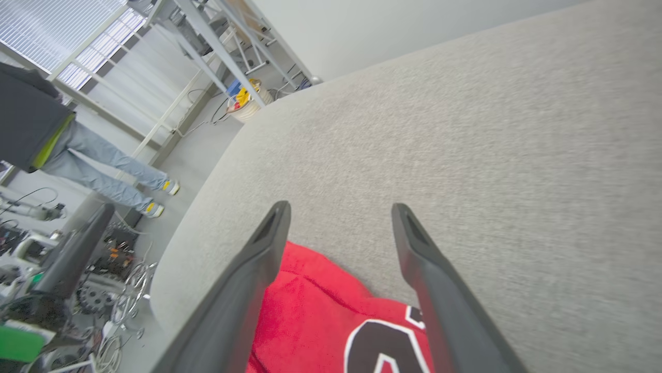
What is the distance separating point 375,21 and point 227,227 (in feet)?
1.720

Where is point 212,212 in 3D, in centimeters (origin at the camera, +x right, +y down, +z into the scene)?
(-20.8, 4.9, 45.0)

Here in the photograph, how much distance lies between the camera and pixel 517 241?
15.2cm

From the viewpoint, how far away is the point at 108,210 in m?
0.243

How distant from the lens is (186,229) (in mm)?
489

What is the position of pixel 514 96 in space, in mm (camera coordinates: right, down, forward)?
(151, -73, 205)

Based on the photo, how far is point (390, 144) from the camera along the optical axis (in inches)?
10.23

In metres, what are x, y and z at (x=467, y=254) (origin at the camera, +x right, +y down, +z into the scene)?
(0.090, 0.045, 0.166)

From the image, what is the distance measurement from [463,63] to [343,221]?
0.686ft

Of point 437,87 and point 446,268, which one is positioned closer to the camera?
point 446,268

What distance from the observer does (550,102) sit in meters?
0.184

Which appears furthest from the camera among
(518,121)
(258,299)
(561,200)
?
(518,121)

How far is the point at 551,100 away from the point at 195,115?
401.8cm

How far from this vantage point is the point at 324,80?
81.6 centimetres

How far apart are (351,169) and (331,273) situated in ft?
0.389

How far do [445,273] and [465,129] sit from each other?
0.179m

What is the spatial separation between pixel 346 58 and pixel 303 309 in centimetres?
67.2

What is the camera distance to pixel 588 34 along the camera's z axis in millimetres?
198

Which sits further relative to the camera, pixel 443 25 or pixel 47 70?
pixel 47 70

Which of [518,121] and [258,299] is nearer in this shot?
[258,299]

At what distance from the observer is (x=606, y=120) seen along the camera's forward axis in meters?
0.155

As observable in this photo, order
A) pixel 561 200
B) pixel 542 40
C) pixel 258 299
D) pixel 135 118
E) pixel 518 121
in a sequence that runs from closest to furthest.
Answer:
pixel 258 299, pixel 561 200, pixel 518 121, pixel 542 40, pixel 135 118

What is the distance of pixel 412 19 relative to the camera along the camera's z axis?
0.517 metres
